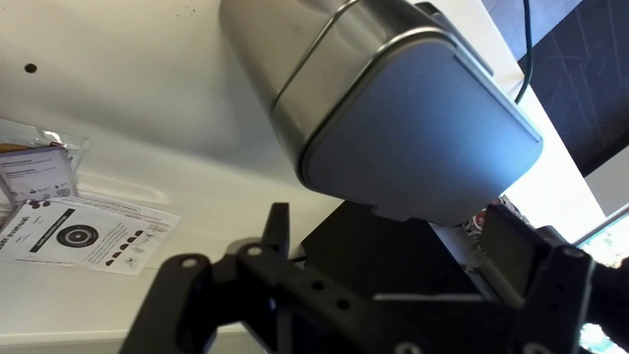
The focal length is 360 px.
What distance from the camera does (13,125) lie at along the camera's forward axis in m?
0.335

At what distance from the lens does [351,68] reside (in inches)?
7.27

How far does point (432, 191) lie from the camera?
0.963 feet

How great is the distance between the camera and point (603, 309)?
0.113 metres

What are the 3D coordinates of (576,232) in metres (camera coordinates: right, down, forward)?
(0.985, 0.207, 1.376)

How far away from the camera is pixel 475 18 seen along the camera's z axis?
464mm

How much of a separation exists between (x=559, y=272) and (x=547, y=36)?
2.229 metres

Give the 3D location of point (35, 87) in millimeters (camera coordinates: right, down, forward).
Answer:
(-252, -81, 323)

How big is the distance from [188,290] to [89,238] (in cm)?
45.7

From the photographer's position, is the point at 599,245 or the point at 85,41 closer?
the point at 85,41

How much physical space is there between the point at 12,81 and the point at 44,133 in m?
0.057

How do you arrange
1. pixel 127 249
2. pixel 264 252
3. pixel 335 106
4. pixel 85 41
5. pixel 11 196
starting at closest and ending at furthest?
1. pixel 264 252
2. pixel 335 106
3. pixel 85 41
4. pixel 11 196
5. pixel 127 249

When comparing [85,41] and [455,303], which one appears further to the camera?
[85,41]

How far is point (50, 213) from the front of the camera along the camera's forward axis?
1.357ft

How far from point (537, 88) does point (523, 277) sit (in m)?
2.452

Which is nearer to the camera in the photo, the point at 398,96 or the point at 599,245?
the point at 398,96

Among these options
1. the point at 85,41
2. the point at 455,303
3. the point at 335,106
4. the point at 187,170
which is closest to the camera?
the point at 455,303

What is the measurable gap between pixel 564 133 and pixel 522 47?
119.1cm

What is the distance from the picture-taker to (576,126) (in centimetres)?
267.6

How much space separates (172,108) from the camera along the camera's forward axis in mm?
389

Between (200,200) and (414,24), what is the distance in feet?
1.329

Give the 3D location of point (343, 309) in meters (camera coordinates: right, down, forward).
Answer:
(0.006, 0.030, 0.083)

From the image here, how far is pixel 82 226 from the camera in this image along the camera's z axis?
0.448 metres
